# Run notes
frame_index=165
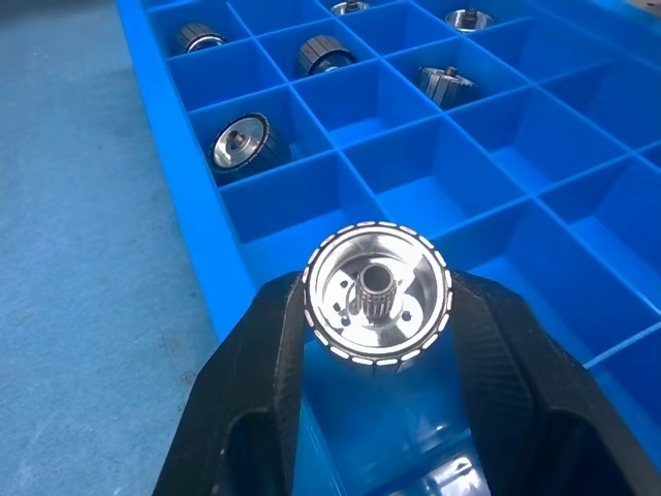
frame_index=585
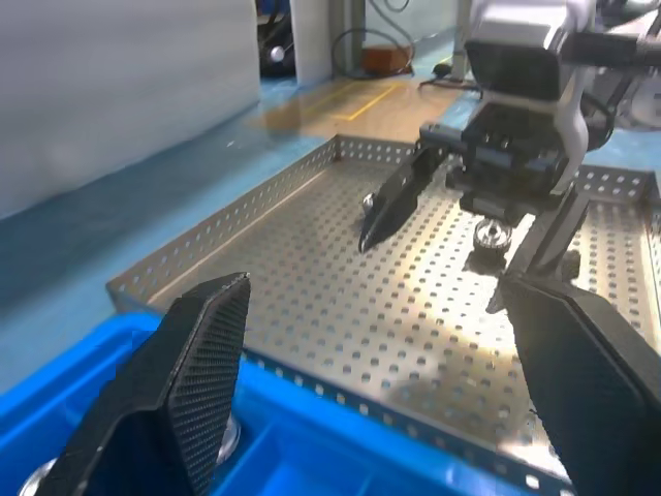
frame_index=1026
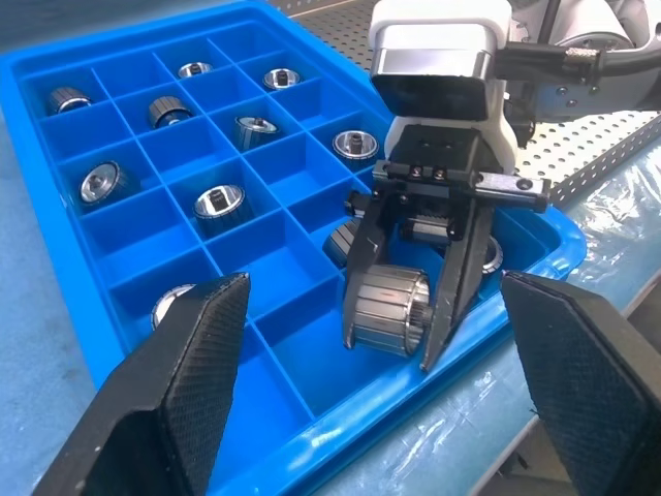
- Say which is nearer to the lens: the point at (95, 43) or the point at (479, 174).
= point at (479, 174)
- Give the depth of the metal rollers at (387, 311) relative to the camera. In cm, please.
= 15.8
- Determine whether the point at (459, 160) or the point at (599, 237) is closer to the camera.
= point at (459, 160)
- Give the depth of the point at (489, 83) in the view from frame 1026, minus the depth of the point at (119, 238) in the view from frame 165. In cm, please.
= -6.6
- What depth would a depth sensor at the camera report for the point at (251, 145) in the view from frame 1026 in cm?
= 30.0
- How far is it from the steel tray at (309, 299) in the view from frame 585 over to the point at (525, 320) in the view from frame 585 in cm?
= 26.6
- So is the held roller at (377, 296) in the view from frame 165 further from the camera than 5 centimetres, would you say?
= yes
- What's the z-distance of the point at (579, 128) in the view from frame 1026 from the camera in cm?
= 36.8
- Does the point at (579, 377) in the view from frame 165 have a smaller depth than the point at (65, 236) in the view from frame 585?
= yes
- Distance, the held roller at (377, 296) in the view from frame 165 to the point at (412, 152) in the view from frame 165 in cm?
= 10.9
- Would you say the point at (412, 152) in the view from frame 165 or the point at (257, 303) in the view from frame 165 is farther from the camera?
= point at (412, 152) in the view from frame 165
